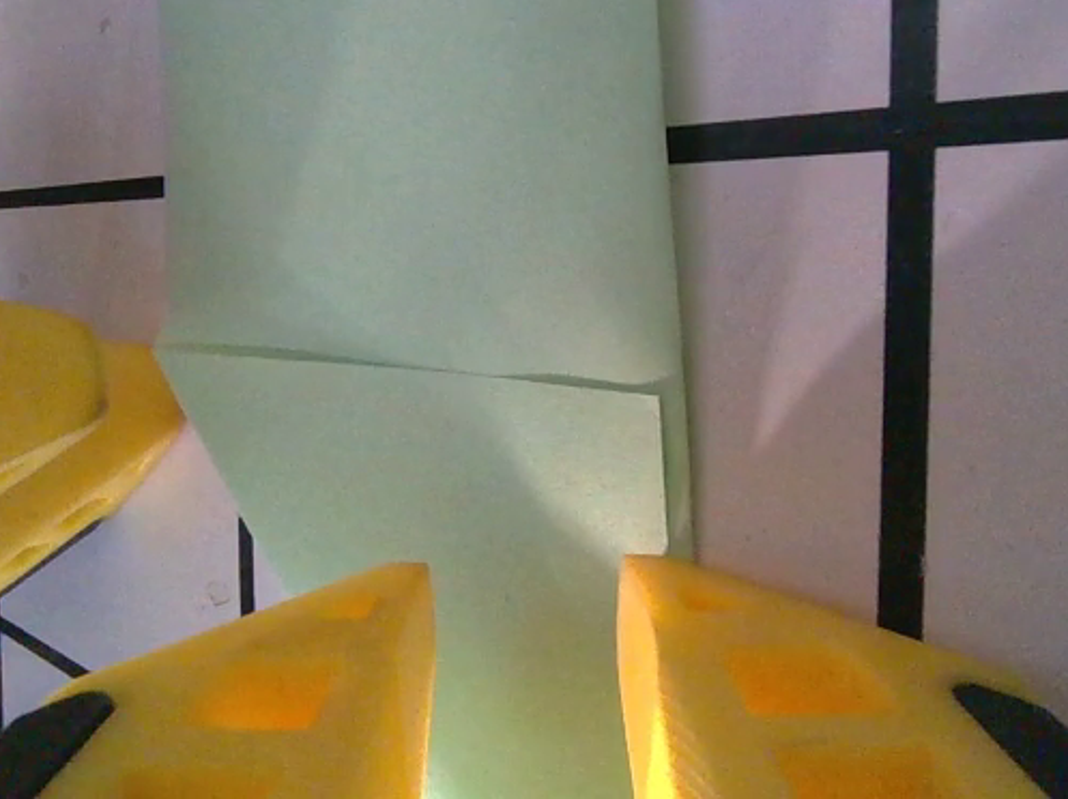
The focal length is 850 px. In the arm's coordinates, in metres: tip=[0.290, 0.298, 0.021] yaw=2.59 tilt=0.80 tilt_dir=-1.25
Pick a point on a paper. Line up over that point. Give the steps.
Paper: at (422, 134)
Spot straight below the gripper: (570, 583)
Error right in the image ≈ -0.020 m
Error up in the image ≈ 0.056 m
Image right, in the arm's axes = (cos(yaw), sin(yaw)) = (cos(2.59), sin(2.59)) = (-0.852, 0.524)
Image up, in the arm's axes = (-sin(yaw), cos(yaw)) = (-0.524, -0.852)
Move = error right × image right + error up × image up = -0.020 × (-0.852, 0.524) + 0.056 × (-0.524, -0.852) = (-0.012, -0.058) m
New position = tip + move = (0.290, 0.298) + (-0.012, -0.058) = (0.278, 0.240) m
Distance to move = √((-0.012)² + (-0.058)²) = 0.059 m
Lined up before moving (within 0.02 m)? 0.059 ≥ 0.02, so no
